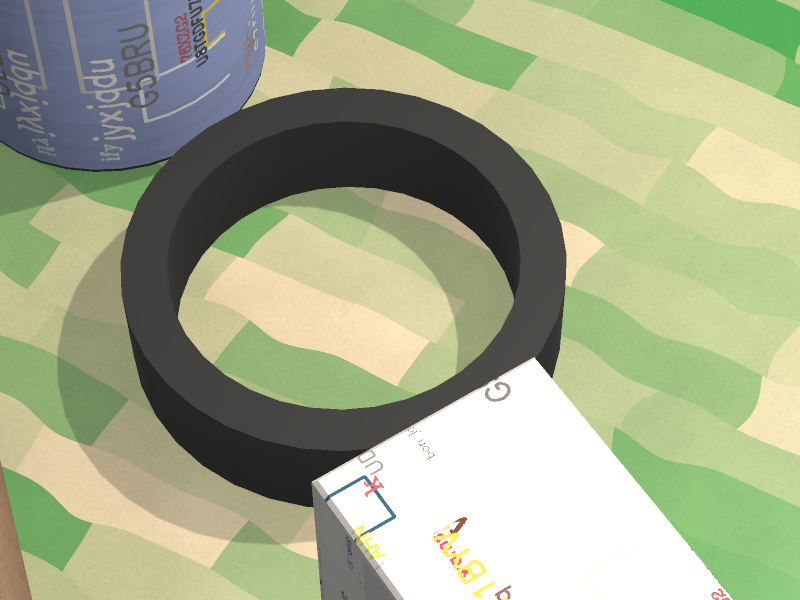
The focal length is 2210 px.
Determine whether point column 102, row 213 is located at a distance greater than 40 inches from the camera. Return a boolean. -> False
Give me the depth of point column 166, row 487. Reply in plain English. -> Point column 166, row 487 sits about 18.5 inches away.
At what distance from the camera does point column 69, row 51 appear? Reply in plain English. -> The depth is 18.9 inches.
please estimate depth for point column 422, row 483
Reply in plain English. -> Its depth is about 14.1 inches.
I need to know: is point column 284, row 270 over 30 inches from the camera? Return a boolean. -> False
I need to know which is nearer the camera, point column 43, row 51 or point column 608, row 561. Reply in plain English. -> Point column 608, row 561 is the nearer one.
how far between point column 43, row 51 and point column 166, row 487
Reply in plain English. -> Roughly 3.9 inches in a straight line.
